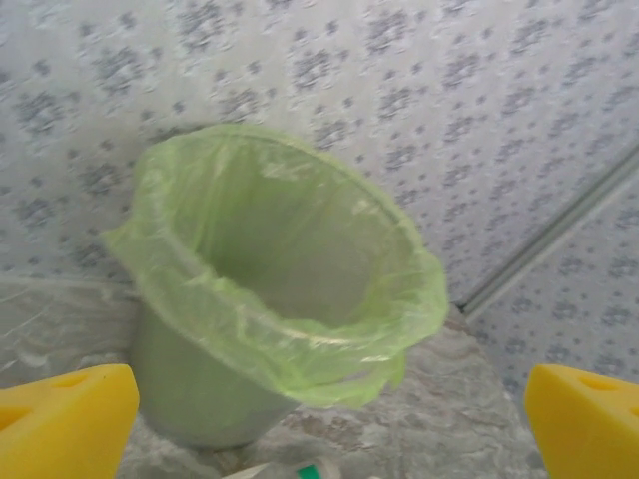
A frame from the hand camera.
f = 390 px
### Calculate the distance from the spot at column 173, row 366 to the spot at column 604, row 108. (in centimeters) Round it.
approx 69 centimeters

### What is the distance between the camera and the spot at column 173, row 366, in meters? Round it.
Approximately 0.37 meters.

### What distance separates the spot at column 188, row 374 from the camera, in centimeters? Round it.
Around 36 centimeters.

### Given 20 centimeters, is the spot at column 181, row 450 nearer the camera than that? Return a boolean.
False

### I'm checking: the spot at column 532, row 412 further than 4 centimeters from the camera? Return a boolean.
True

